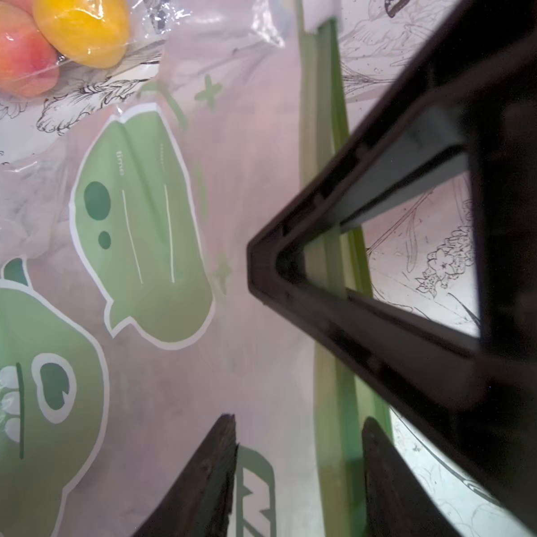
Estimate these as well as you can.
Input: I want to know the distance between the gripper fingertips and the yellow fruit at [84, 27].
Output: It measures 0.327 meters.
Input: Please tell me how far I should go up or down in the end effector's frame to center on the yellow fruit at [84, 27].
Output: Shift 0.138 meters up.
